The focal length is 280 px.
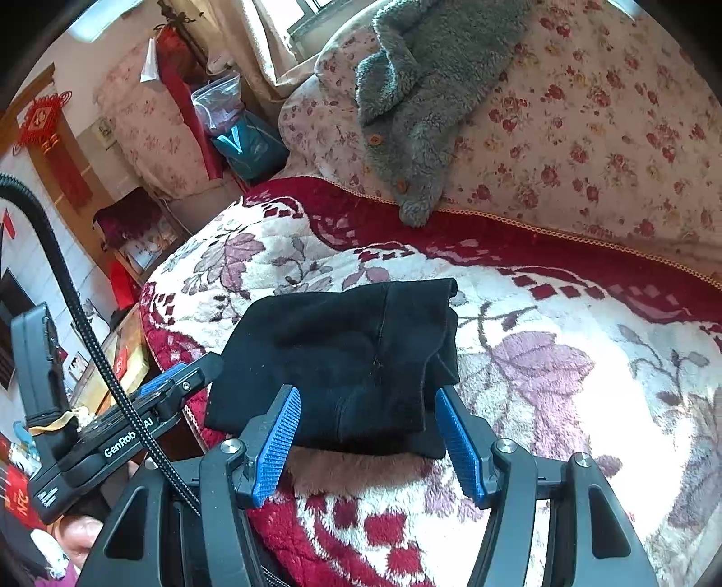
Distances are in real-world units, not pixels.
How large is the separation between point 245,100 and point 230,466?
1132mm

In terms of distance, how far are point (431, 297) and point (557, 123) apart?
0.345 m

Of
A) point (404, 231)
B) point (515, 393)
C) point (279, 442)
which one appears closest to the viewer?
point (279, 442)

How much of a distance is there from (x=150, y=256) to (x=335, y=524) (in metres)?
1.467

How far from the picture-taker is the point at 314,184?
1.789ft

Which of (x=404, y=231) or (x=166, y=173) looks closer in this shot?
(x=404, y=231)

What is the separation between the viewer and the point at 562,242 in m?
0.297

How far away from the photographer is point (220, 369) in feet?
0.577

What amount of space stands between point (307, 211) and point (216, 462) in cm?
51.9

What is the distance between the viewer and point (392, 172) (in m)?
0.446

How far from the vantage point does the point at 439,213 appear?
42.6 cm

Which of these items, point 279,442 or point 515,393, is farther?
point 515,393

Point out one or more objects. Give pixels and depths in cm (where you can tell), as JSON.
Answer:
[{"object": "gray fuzzy coat", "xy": [419, 104], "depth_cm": 34.4}, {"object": "black pants", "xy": [342, 356], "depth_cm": 21.3}, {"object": "flowery quilt", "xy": [586, 135]}]

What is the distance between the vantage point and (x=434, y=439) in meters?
0.167

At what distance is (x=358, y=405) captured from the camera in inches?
6.13

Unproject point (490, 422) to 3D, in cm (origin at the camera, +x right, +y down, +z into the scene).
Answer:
(9.1, 7.3, 17.6)

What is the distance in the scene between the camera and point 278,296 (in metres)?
0.284

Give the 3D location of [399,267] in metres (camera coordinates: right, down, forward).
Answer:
(0.048, -0.072, 0.369)
